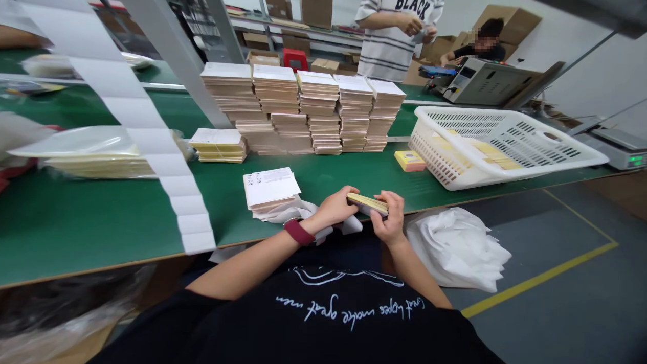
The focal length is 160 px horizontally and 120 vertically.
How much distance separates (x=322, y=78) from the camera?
0.340 metres

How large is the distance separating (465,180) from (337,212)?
35.3cm

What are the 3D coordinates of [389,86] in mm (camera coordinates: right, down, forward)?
(150, -289, 343)

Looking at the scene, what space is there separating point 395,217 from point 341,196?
0.116 metres

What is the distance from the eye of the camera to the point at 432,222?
15.71 inches

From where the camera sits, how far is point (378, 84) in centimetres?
34.9

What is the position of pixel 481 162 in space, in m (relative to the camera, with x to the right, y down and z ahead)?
(0.336, -0.055, 0.283)

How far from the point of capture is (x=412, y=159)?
0.465m

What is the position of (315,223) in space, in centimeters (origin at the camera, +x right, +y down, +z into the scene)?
(-1.1, 9.4, 28.2)

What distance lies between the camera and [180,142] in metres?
0.437

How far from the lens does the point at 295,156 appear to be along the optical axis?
0.499 meters

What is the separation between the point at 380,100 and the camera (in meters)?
0.338

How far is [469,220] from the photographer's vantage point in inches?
15.14

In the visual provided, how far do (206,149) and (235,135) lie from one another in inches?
2.87

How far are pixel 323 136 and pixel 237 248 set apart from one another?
1.330ft

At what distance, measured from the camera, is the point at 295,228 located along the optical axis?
0.928ft
